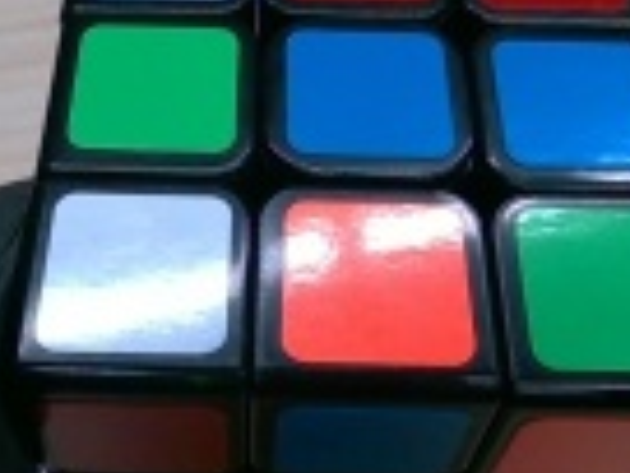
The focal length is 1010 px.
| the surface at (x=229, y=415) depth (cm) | 7.4 |
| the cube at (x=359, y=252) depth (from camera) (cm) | 7.7 |
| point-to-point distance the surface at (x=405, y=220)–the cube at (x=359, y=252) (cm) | 0.5 |
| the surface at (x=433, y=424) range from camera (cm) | 7.6 |
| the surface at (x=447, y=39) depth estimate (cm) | 8.8 |
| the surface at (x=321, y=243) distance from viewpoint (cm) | 7.8 |
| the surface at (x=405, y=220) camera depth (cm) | 7.9 |
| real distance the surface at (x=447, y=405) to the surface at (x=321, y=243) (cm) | 1.5 |
